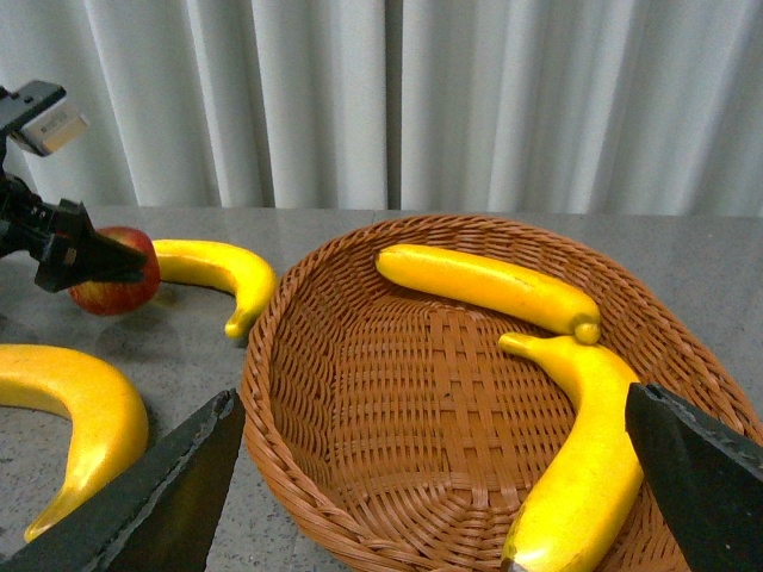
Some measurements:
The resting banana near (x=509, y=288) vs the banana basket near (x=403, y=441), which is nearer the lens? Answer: I'd say the banana basket.
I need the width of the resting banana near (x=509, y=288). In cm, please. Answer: About 3.7 centimetres, judging by the image.
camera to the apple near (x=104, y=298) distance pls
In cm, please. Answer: 36.3 centimetres or so.
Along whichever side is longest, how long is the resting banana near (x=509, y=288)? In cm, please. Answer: It measures roughly 17.6 centimetres.
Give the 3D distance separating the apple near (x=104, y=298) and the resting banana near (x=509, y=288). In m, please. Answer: Just about 0.310 metres.
